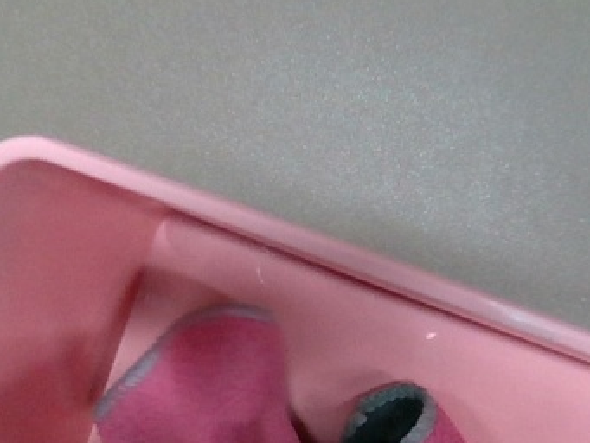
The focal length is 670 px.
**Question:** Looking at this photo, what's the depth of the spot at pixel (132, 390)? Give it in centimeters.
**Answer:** I'd say 17.9 cm.

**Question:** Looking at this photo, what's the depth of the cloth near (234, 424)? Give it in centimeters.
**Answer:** I'd say 17.1 cm.

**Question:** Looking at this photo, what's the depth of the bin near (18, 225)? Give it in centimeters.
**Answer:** I'd say 13.7 cm.

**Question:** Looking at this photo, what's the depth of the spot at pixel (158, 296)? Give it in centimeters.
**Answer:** I'd say 21.9 cm.

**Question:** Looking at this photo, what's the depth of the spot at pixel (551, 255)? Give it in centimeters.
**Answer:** I'd say 21.2 cm.

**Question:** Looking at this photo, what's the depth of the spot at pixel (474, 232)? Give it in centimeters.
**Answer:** I'd say 21.3 cm.

